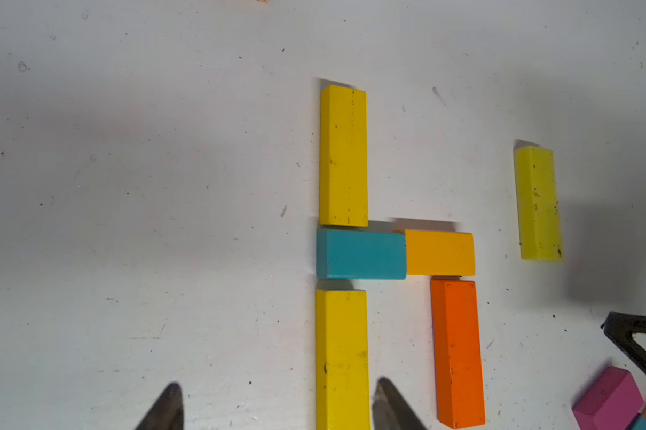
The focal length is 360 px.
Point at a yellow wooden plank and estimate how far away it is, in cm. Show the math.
Position in the image: (535, 162)
Edges: (534, 146), (542, 260)
Size in pixels = √((542 - 534)² + (260 - 146)²) = 114 px
True size ≈ 8.9 cm
Distance from the camera = focal length · true size / size in pixels = 360 · 8.9 / 114 = 28.1 cm
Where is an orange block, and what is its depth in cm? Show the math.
Position in the image: (454, 295)
Edges: (434, 354), (480, 351)
Size in pixels = √((480 - 434)² + (354 - 351)²) = 46 px
True size ≈ 3.2 cm
Distance from the camera = focal length · true size / size in pixels = 360 · 3.2 / 46 = 25.0 cm
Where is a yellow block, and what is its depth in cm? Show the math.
Position in the image: (343, 371)
Edges: (316, 376), (368, 375)
Size in pixels = √((368 - 316)² + (376 - 375)²) = 52 px
True size ≈ 3.2 cm
Distance from the camera = focal length · true size / size in pixels = 360 · 3.2 / 52 = 22.2 cm
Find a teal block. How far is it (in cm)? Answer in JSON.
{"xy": [354, 253], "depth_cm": 23.0}
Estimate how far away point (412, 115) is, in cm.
28.3
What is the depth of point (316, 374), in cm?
22.1
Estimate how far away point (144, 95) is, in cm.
21.8
